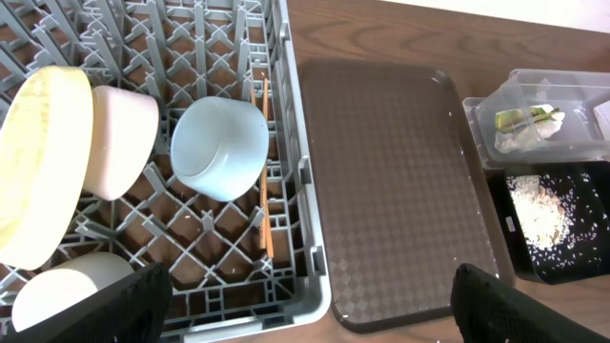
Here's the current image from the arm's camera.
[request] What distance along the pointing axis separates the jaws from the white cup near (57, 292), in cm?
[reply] approx. 10.4 cm
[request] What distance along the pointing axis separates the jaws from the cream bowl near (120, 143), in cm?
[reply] approx. 19.2 cm
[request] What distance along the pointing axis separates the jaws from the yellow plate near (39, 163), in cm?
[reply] approx. 13.1 cm
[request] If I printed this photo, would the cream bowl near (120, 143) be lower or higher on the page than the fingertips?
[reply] higher
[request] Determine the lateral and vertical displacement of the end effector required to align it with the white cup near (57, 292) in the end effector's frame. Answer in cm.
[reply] left: 19.6 cm; down: 11.9 cm
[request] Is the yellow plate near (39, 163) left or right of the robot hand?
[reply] left
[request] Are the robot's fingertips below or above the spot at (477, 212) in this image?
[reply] below
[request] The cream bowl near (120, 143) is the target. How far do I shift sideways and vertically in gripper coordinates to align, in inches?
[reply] left: 6.7 in; down: 1.1 in
